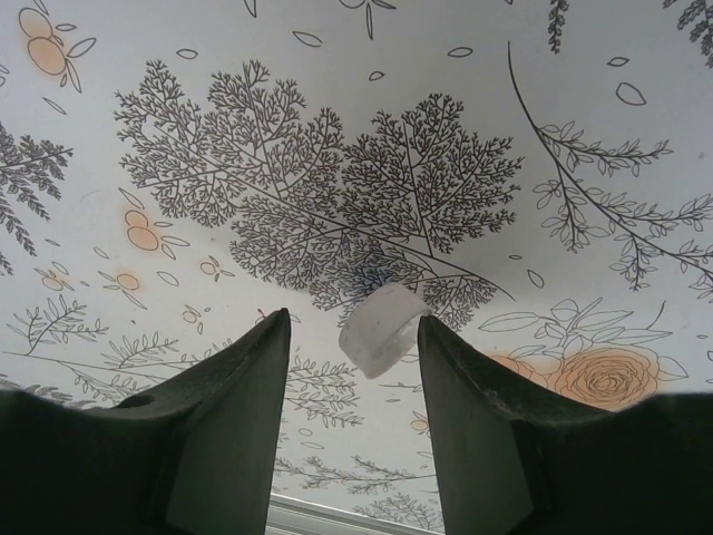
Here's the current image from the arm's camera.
Question: From the camera, how far is the tilted cap at (382, 329)? Reply in plain English.
Answer: 5.4 inches or so.

Question: From the camera, how far is point (82, 27)? Reply in plain English.
Answer: 4.5 inches or so.

Question: From the camera, how far is point (365, 200)? Reply in plain English.
Answer: 5.3 inches or so.

Question: From the camera, how far is point (27, 383)? Reply in plain English.
Answer: 8.6 inches or so.

